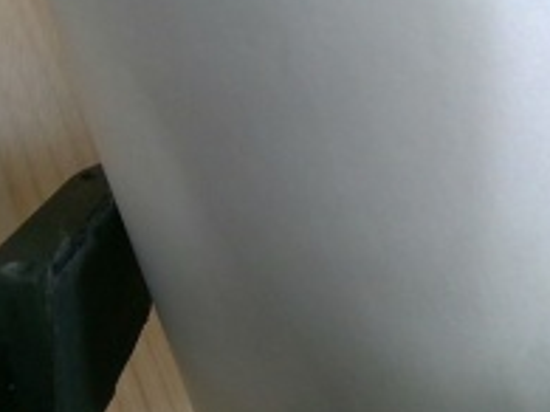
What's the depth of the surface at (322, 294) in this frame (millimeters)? I'd say 59 millimeters.
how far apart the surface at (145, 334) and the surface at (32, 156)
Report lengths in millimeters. It's about 50 millimeters.
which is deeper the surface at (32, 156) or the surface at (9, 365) That's the surface at (32, 156).
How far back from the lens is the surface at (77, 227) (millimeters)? The camera is 75 millimeters from the surface at (77, 227).
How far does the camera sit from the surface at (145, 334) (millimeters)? Depth: 143 millimeters.
